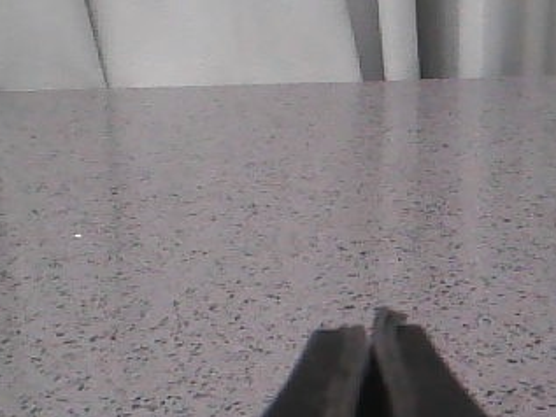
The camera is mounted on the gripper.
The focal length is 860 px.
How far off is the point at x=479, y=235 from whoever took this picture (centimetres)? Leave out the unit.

37.6

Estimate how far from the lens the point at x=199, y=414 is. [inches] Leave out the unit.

10.8

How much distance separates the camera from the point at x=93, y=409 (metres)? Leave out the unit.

0.284

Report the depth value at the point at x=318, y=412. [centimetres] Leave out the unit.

9.3

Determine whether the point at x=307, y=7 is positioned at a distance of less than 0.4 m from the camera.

no

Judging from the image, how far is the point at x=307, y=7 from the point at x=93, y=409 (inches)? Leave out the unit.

16.2

